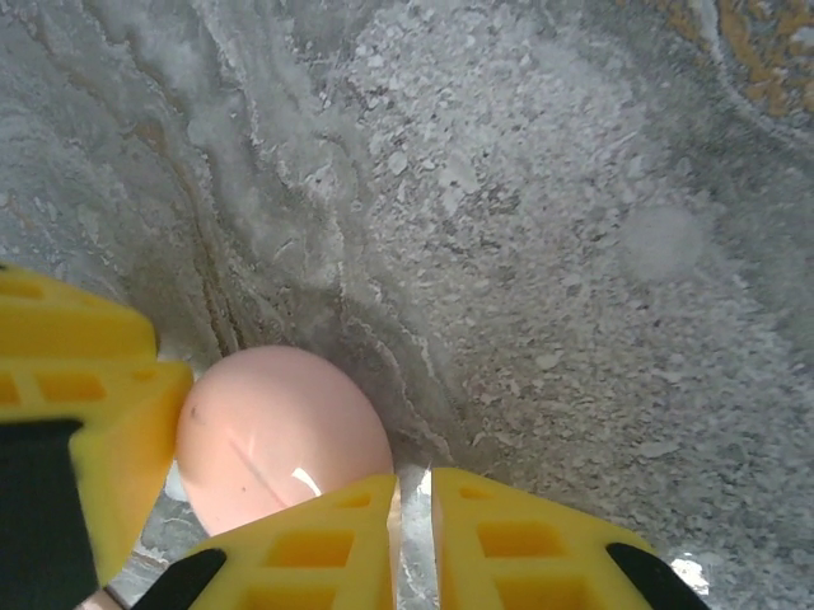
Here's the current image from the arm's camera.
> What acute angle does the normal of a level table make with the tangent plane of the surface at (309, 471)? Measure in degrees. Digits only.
57
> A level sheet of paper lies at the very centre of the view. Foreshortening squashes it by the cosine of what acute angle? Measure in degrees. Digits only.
27
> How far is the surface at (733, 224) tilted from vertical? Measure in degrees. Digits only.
90
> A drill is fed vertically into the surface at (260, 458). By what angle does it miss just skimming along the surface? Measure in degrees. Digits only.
76
